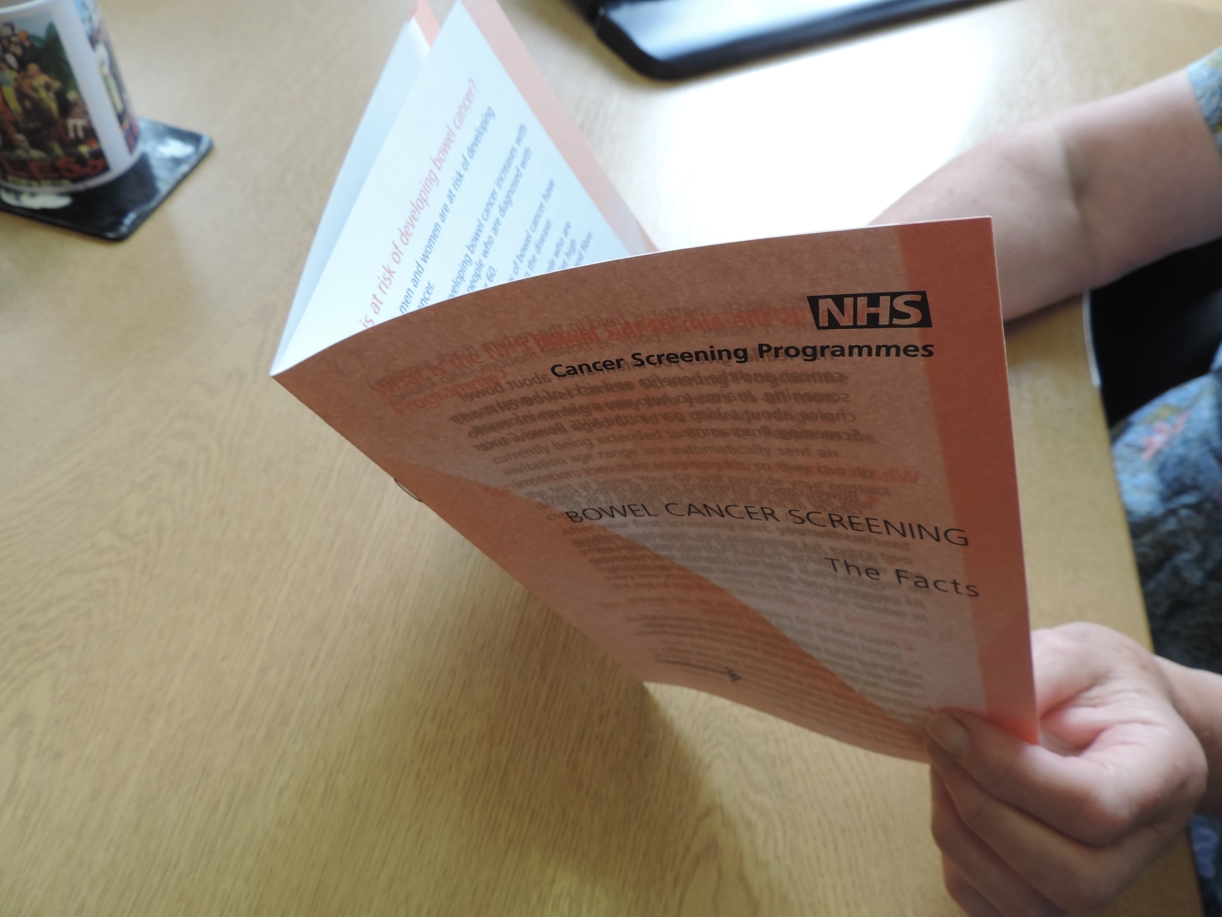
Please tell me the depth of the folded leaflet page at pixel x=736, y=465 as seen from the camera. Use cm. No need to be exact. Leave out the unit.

23

